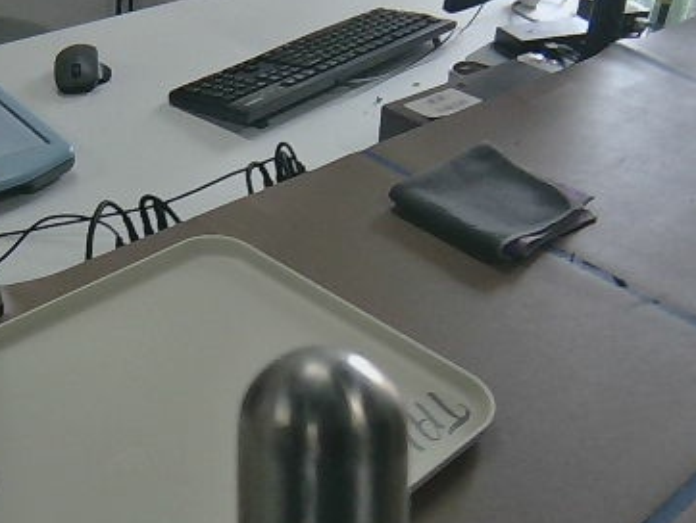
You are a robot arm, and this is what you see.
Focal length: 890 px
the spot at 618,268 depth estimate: 809 mm
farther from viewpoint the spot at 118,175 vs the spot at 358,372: the spot at 118,175
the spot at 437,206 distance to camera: 825 mm
